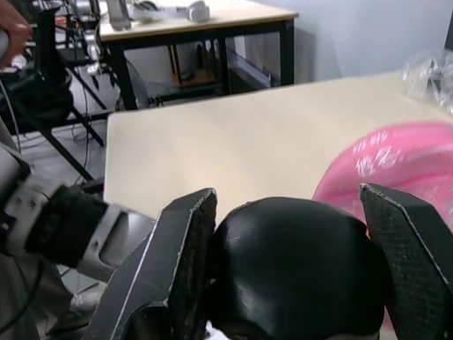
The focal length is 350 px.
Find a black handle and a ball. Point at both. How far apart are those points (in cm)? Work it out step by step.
Black handle: pixel (295, 276), depth ≈ 7.3 cm
Ball: pixel (439, 179), depth ≈ 23.1 cm
Difference in the image plane ≈ 11.8 cm
Depth difference = 23.1 − 7.3 = 15.8 cm
Total distance = √(difference in the image plane² + depth difference²) = √(11.8² + 15.8²) = 19.7 cm
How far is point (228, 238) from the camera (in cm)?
8.4
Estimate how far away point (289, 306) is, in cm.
6.9
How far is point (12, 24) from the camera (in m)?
0.65
